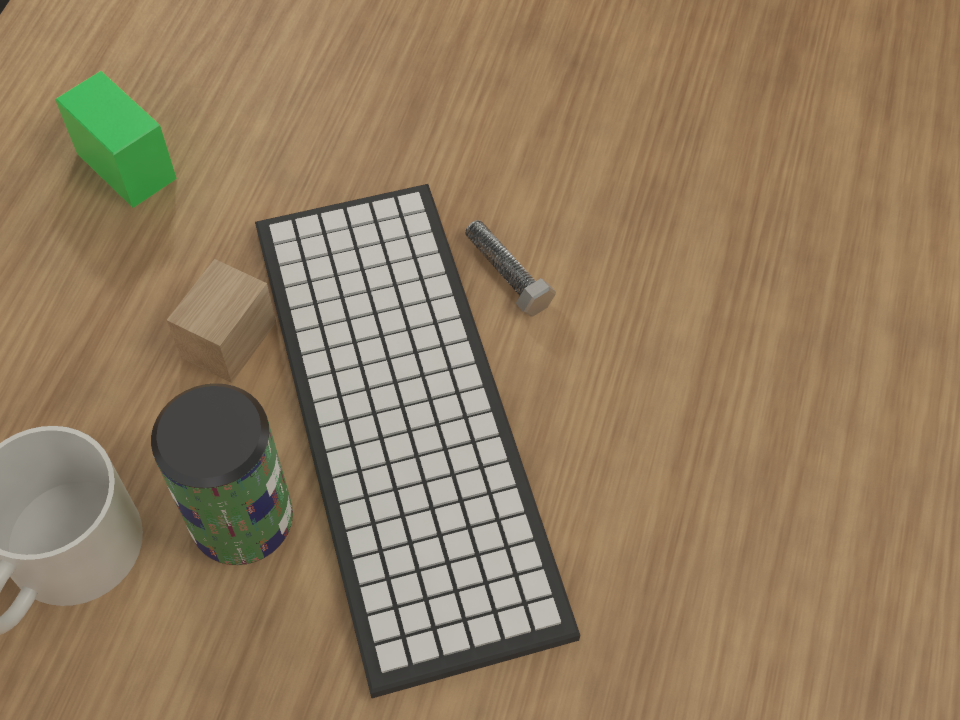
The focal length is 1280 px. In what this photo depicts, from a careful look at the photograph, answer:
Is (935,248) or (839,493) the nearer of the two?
(839,493)

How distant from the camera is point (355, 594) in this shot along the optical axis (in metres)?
0.778

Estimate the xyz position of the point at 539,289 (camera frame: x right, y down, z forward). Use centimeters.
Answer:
(4.1, -4.9, 88.1)

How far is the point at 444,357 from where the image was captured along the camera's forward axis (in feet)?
2.838

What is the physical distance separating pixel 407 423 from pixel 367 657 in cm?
15.8

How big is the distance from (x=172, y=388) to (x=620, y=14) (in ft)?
1.577

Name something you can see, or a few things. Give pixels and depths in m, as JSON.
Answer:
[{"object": "can", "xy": [223, 472], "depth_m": 0.701}, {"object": "bolt", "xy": [511, 270], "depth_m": 0.896}]

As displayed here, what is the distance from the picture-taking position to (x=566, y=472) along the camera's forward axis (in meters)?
0.837

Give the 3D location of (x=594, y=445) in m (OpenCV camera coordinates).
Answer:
(0.076, 0.057, 0.847)

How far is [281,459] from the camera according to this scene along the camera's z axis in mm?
840

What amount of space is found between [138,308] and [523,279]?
0.892 ft

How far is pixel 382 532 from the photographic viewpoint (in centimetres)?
79.6

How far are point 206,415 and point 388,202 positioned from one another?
27.0cm

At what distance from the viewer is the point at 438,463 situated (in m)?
0.821

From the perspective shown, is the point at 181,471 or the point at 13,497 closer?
the point at 181,471

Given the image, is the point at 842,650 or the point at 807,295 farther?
the point at 807,295

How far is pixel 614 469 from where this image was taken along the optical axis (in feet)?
2.751

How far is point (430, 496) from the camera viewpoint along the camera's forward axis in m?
0.812
